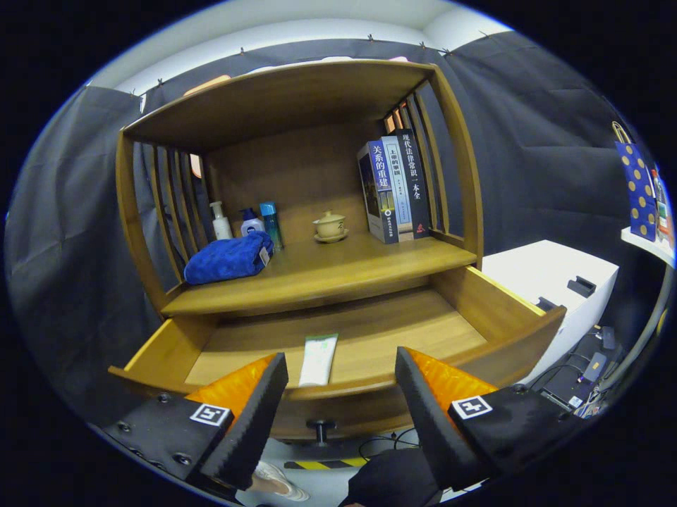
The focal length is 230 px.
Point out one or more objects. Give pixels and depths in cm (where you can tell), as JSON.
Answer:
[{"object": "folded blue towel", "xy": [228, 258], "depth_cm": 43.9}, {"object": "white cabinet", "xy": [551, 282]}, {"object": "saucer", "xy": [331, 239], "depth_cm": 62.1}, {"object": "spotted gift bag", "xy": [637, 184]}, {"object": "countertop", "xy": [339, 270], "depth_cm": 41.8}, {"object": "shoe", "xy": [293, 492]}]

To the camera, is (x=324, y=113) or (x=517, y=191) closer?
(x=324, y=113)

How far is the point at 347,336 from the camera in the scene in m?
0.368

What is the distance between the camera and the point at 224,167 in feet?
2.158

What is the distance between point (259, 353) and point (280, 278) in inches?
6.47

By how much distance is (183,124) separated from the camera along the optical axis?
36.3 cm

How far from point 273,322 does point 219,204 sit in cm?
45.9

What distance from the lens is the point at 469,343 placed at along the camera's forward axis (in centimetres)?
28.5

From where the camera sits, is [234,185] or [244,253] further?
[234,185]

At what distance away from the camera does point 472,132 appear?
974 mm

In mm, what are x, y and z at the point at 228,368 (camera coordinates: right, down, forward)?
(-192, 226, 319)

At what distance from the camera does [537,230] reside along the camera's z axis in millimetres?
925

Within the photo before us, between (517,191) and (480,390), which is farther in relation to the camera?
(517,191)

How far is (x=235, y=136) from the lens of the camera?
1.892 ft

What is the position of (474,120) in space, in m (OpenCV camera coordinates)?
(0.787, -0.909, 0.944)

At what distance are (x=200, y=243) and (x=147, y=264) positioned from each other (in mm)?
250

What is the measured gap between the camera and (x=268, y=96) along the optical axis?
0.370m

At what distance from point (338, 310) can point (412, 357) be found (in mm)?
340
